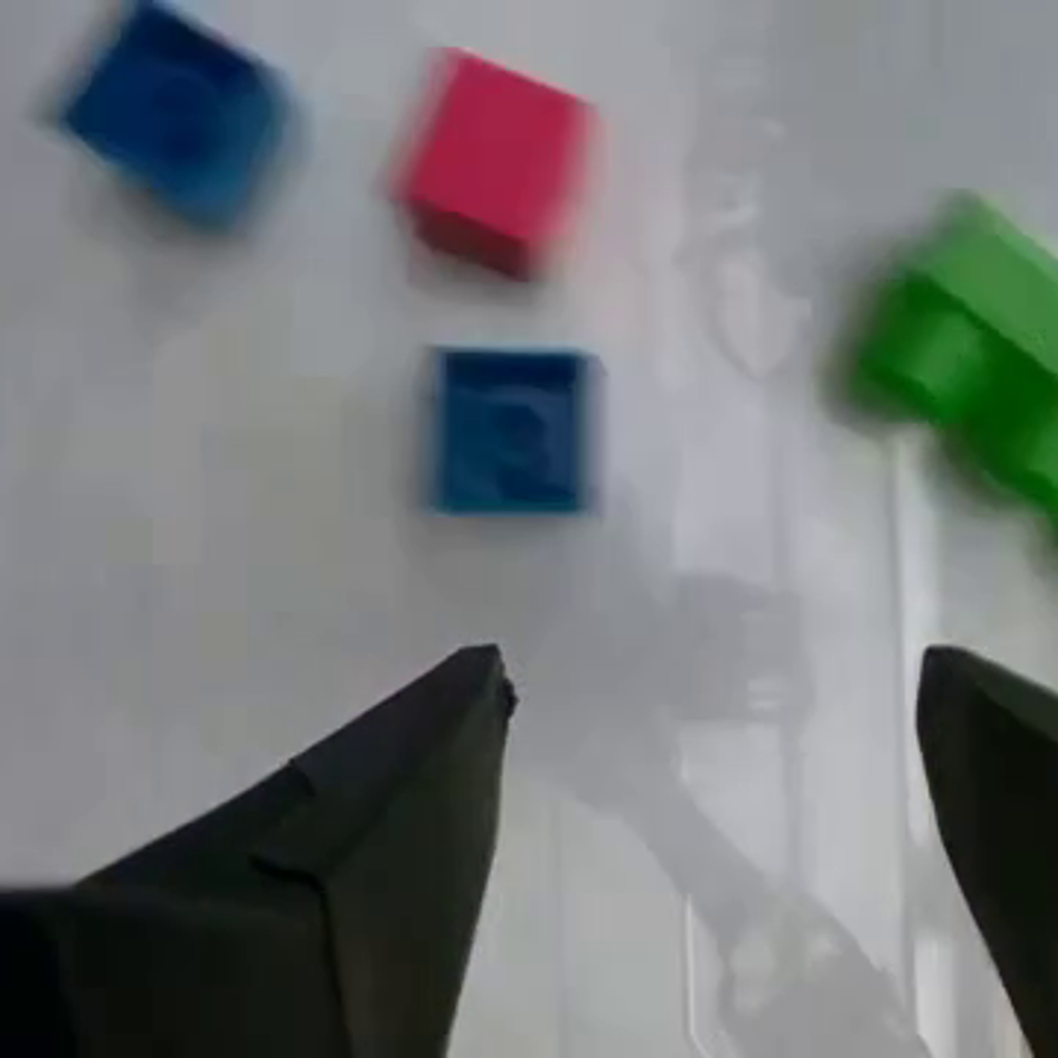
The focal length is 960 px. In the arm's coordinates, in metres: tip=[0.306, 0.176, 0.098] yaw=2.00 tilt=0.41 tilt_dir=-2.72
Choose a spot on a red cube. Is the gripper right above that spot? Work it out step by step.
Red cube: pixel (495, 160)
Spot straight below the gripper: (671, 639)
Error right in the image ≈ -0.035 m
Error up in the image ≈ 0.092 m
Image right, in the arm's axes = (cos(yaw), sin(yaw)) = (cos(2.00), sin(2.00)) = (-0.416, 0.909)
Image up, in the arm's axes = (-sin(yaw), cos(yaw)) = (-0.909, -0.416)
Move = error right × image right + error up × image up = -0.035 × (-0.416, 0.909) + 0.092 × (-0.909, -0.416) = (-0.069, -0.070) m
Goal = tip + move = (0.306, 0.176) + (-0.069, -0.070) = (0.237, 0.106) m
Distance to move = √((-0.069)² + (-0.070)²) = 0.098 m
Lined up (within 0.02 m)? 0.098 ≥ 0.02, so no
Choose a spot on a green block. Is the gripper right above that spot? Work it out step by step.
Green block: pixel (1006, 354)
Spot straight below the gripper: (671, 639)
Error right in the image ≈ 0.064 m
Error up in the image ≈ 0.058 m
Image right, in the arm's axes = (cos(yaw), sin(yaw)) = (cos(2.00), sin(2.00)) = (-0.416, 0.909)
Image up, in the arm's axes = (-sin(yaw), cos(yaw)) = (-0.909, -0.416)
Move = error right × image right + error up × image up = 0.064 × (-0.416, 0.909) + 0.058 × (-0.909, -0.416) = (-0.079, 0.034) m
Goal = tip + move = (0.306, 0.176) + (-0.079, 0.034) = (0.227, 0.210) m
Distance to move = √((-0.079)² + 0.034²) = 0.086 m
Lined up (within 0.02 m)? 0.086 ≥ 0.02, so no
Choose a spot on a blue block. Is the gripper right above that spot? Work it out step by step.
Blue block: pixel (174, 107)
Spot straight below the gripper: (671, 639)
Error right in the image ≈ -0.098 m
Error up in the image ≈ 0.104 m
Image right, in the arm's axes = (cos(yaw), sin(yaw)) = (cos(2.00), sin(2.00)) = (-0.416, 0.909)
Image up, in the arm's axes = (-sin(yaw), cos(yaw)) = (-0.909, -0.416)
Move = error right × image right + error up × image up = -0.098 × (-0.416, 0.909) + 0.104 × (-0.909, -0.416) = (-0.054, -0.132) m
Goal = tip + move = (0.306, 0.176) + (-0.054, -0.132) = (0.252, 0.044) m
Distance to move = √((-0.054)² + (-0.132)²) = 0.143 m
Lined up (within 0.02 m)? 0.143 ≥ 0.02, so no
